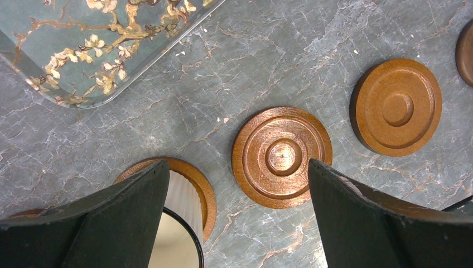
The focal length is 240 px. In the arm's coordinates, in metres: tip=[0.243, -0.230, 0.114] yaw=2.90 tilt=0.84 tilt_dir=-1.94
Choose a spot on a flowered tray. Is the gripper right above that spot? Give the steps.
Flowered tray: at (81, 44)
Going straight down, the gripper lands at: (224, 147)
Gap right in the picture ≈ -0.132 m
Gap up in the picture ≈ 0.097 m
Picture right, in the arm's axes = (cos(yaw), sin(yaw)) = (cos(2.90), sin(2.90)) = (-0.971, 0.239)
Picture up, in the arm's axes = (-sin(yaw), cos(yaw)) = (-0.239, -0.971)
Move = gap right · picture right + gap up · picture up = -0.132 · (-0.971, 0.239) + 0.097 · (-0.239, -0.971) = (0.105, -0.126) m
Target = tip + move = (0.243, -0.230) + (0.105, -0.126) = (0.348, -0.356) m
Length of the move = √(0.105² + (-0.126)²) = 0.164 m
Lined up (within 0.02 m)? 0.164 ≥ 0.02, so no
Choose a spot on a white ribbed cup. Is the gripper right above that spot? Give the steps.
White ribbed cup: at (176, 253)
Going straight down, the gripper lands at: (224, 147)
Gap right in the picture ≈ -0.048 m
Gap up in the picture ≈ -0.094 m
Picture right, in the arm's axes = (cos(yaw), sin(yaw)) = (cos(2.90), sin(2.90)) = (-0.971, 0.239)
Picture up, in the arm's axes = (-sin(yaw), cos(yaw)) = (-0.239, -0.971)
Move = gap right · picture right + gap up · picture up = -0.048 · (-0.971, 0.239) + (-0.094) · (-0.239, -0.971) = (0.069, 0.080) m
Target = tip + move = (0.243, -0.230) + (0.069, 0.080) = (0.312, -0.150) m
Length of the move = √(0.069² + 0.080²) = 0.106 m
Lined up (within 0.02 m)? 0.106 ≥ 0.02, so no
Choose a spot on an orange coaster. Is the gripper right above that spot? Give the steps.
Orange coaster: at (179, 166)
Going straight down, the gripper lands at: (224, 147)
Gap right in the picture ≈ -0.045 m
Gap up in the picture ≈ -0.017 m
Picture right, in the arm's axes = (cos(yaw), sin(yaw)) = (cos(2.90), sin(2.90)) = (-0.971, 0.239)
Picture up, in the arm's axes = (-sin(yaw), cos(yaw)) = (-0.239, -0.971)
Move = gap right · picture right + gap up · picture up = -0.045 · (-0.971, 0.239) + (-0.017) · (-0.239, -0.971) = (0.048, 0.006) m
Target = tip + move = (0.243, -0.230) + (0.048, 0.006) = (0.291, -0.224) m
Length of the move = √(0.048² + 0.006²) = 0.048 m
Lined up (within 0.02 m)? 0.048 ≥ 0.02, so no
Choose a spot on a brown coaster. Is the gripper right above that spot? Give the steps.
Brown coaster: at (283, 138)
Going straight down, the gripper lands at: (224, 147)
Gap right in the picture ≈ 0.061 m
Gap up in the picture ≈ 0.008 m
Picture right, in the arm's axes = (cos(yaw), sin(yaw)) = (cos(2.90), sin(2.90)) = (-0.971, 0.239)
Picture up, in the arm's axes = (-sin(yaw), cos(yaw)) = (-0.239, -0.971)
Move = gap right · picture right + gap up · picture up = 0.061 · (-0.971, 0.239) + 0.008 · (-0.239, -0.971) = (-0.061, 0.007) m
Target = tip + move = (0.243, -0.230) + (-0.061, 0.007) = (0.182, -0.223) m
Length of the move = √((-0.061)² + 0.007²) = 0.061 m
Lined up (within 0.02 m)? 0.061 ≥ 0.02, so no
